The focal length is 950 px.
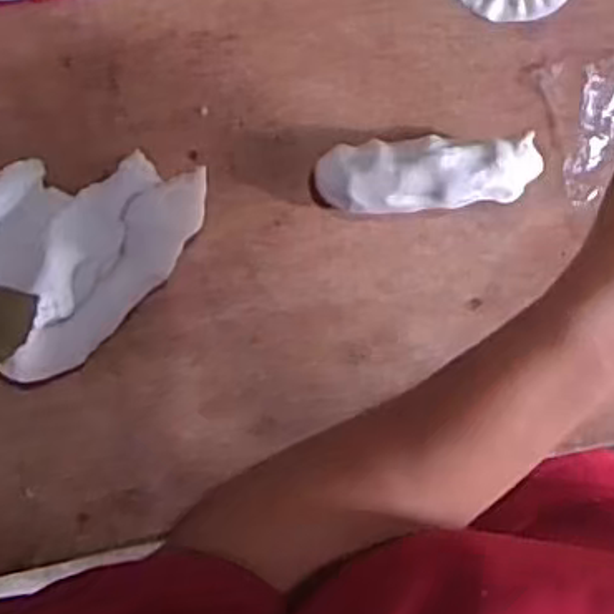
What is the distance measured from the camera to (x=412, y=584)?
0.324 meters

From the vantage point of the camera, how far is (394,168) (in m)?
0.529

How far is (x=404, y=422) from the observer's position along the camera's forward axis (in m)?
0.405

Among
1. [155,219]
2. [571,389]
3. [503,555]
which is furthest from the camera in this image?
[155,219]

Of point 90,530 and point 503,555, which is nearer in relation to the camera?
point 503,555

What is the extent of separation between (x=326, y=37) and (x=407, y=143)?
0.316 ft

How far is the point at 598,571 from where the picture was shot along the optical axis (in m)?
0.341

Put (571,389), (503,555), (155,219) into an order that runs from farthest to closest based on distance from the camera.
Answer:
1. (155,219)
2. (571,389)
3. (503,555)

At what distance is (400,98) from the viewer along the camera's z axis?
1.880 feet

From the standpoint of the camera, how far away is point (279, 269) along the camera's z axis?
561mm

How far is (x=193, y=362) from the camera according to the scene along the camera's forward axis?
55.9 cm

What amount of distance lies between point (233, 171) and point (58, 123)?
0.110m

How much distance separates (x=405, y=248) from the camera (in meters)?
0.563

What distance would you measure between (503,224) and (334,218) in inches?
4.02

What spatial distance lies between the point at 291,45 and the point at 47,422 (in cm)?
26.3

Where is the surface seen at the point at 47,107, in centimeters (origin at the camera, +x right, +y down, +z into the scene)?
(-15.5, -12.1, 58.4)

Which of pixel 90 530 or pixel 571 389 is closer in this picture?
pixel 571 389

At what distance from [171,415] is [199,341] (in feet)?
0.147

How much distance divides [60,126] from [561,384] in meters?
0.350

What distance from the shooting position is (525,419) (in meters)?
0.397

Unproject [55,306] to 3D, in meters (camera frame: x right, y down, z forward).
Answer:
(-0.129, -0.001, 0.509)

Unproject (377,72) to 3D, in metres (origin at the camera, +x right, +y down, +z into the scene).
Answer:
(0.043, -0.145, 0.575)
